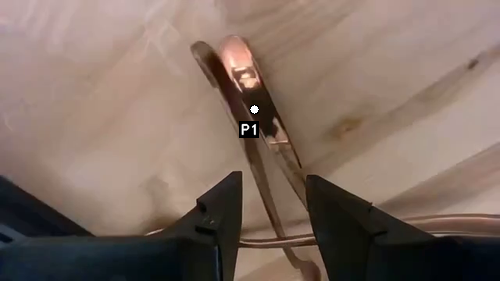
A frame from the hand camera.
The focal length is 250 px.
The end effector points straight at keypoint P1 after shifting 0.9 cm to the left and 3.3 cm up.
